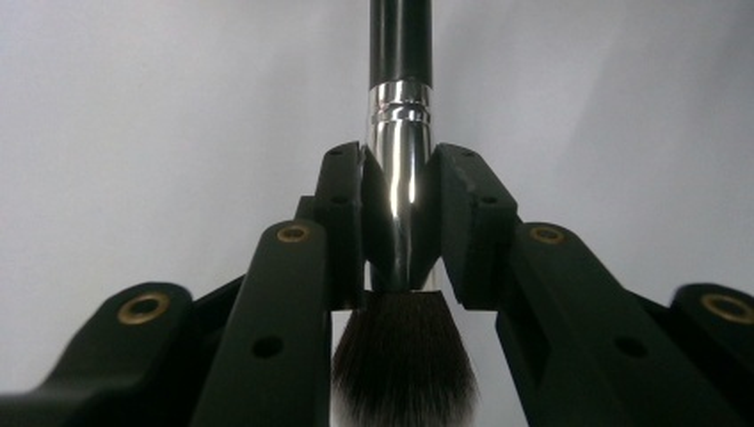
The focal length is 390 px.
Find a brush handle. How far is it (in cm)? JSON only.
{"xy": [393, 27], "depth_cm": 8.9}
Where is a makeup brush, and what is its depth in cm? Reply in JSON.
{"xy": [404, 383], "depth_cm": 7.3}
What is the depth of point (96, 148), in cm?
20.1
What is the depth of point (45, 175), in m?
0.20
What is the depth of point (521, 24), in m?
0.19
